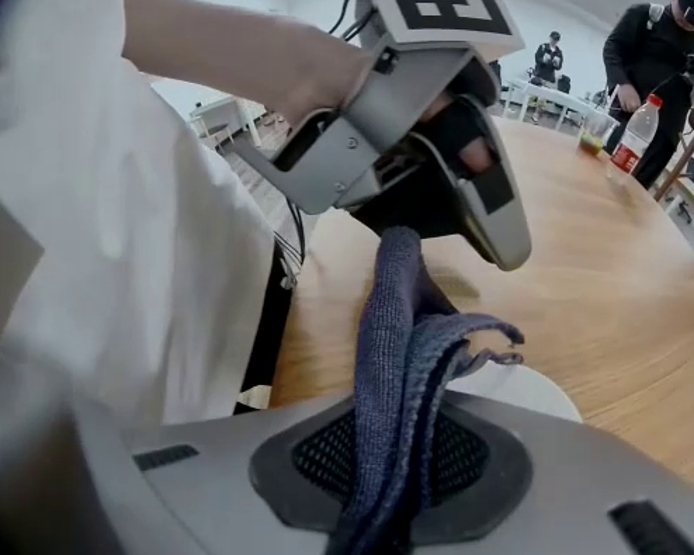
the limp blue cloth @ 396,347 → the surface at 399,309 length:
1.5 centimeters
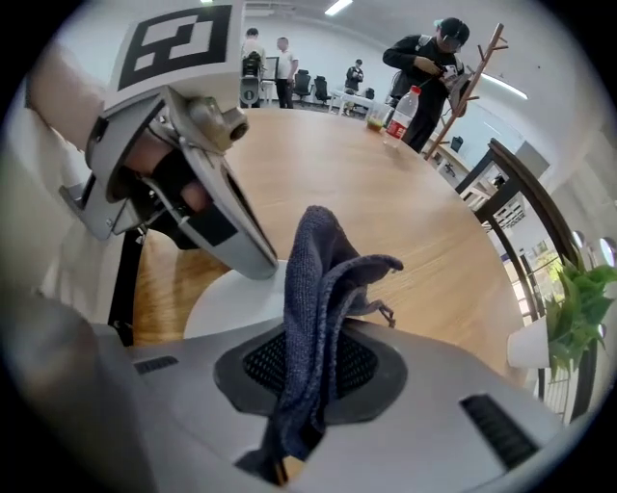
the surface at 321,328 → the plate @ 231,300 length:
8.2 centimeters
